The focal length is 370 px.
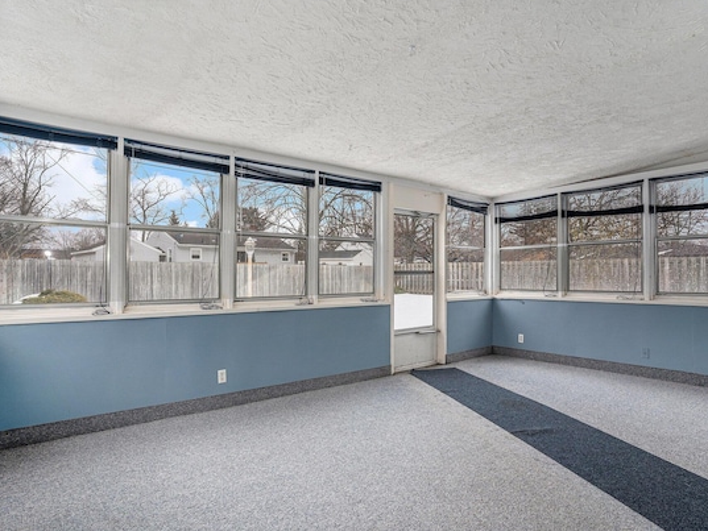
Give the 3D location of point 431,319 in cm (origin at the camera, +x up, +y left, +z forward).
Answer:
(-76, -110, 521)

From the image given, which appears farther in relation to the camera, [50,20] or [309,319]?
[309,319]

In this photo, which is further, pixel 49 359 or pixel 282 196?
pixel 282 196

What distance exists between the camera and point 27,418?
270cm

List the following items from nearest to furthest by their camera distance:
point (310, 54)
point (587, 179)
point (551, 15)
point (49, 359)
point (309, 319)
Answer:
1. point (551, 15)
2. point (310, 54)
3. point (49, 359)
4. point (309, 319)
5. point (587, 179)

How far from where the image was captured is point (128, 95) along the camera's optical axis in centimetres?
260

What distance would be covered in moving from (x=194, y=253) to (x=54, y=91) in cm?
154

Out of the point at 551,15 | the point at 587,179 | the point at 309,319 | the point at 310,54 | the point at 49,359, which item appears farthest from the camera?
the point at 587,179

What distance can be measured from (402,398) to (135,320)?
2571mm

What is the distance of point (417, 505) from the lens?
2019mm

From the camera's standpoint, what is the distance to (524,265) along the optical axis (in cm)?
560

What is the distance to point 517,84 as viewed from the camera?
2.44 metres

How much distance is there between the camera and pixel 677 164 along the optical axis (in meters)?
4.23

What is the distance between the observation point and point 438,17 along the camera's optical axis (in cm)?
182

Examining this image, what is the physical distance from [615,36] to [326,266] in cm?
315

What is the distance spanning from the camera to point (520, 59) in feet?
7.10

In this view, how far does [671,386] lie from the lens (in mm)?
4019

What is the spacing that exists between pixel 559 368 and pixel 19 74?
19.6 feet

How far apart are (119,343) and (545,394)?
4042mm

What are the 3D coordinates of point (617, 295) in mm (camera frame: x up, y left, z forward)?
(-388, -3355, 4698)

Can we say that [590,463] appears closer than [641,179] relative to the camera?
Yes

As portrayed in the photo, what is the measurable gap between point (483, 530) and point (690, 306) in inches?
154

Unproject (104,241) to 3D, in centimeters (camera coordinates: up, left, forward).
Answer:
(20, 209, 313)
